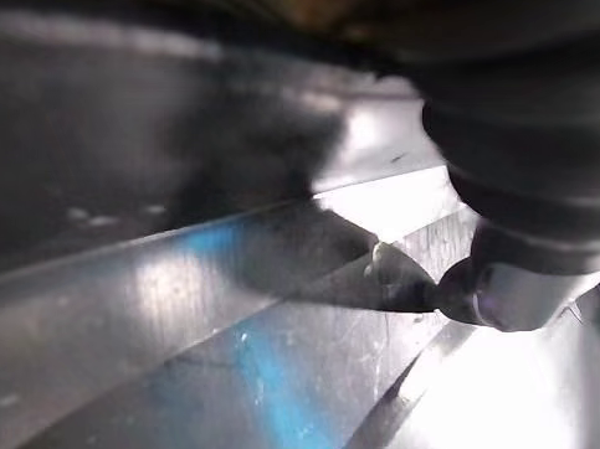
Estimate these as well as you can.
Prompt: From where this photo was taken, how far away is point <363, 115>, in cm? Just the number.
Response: 8.4

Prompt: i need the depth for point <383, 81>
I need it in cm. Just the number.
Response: 7.9

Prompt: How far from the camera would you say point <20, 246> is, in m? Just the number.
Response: 0.065

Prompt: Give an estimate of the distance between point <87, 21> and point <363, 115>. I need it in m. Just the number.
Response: 0.054

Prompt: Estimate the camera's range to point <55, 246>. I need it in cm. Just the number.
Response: 6.9

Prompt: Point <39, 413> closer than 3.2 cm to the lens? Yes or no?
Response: No.

